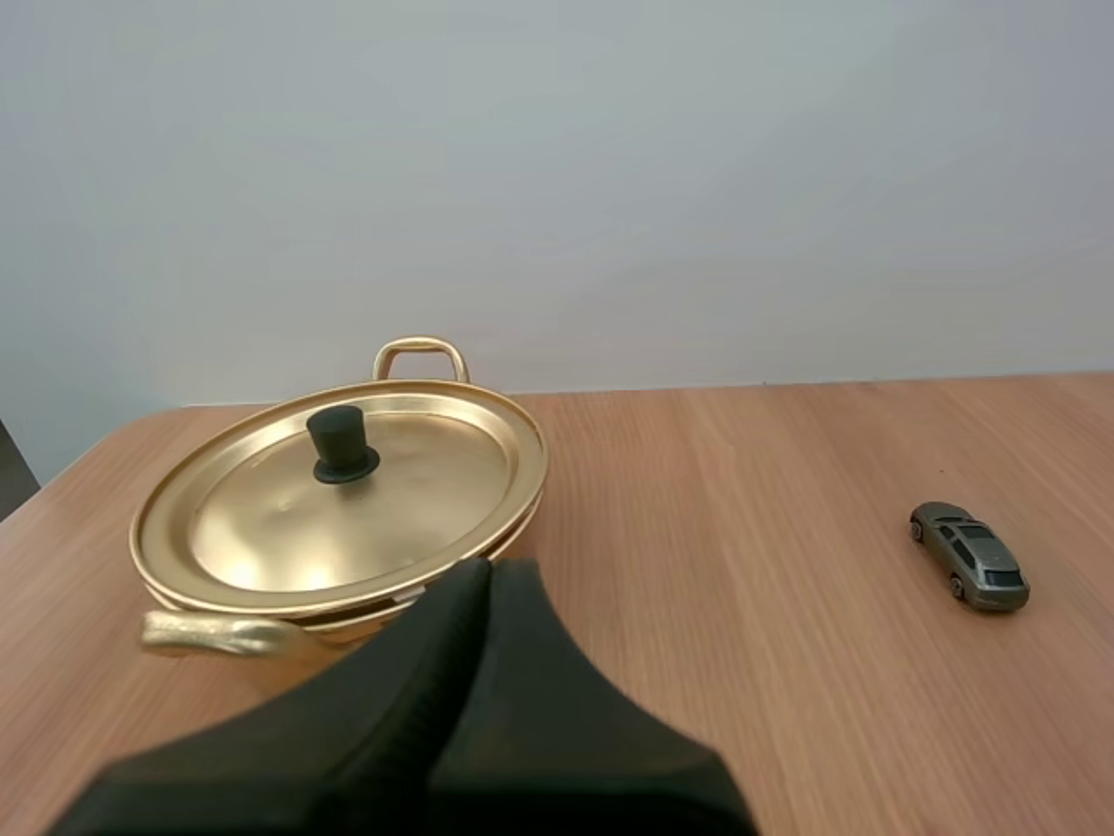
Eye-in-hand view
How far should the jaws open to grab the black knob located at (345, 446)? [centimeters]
2.0
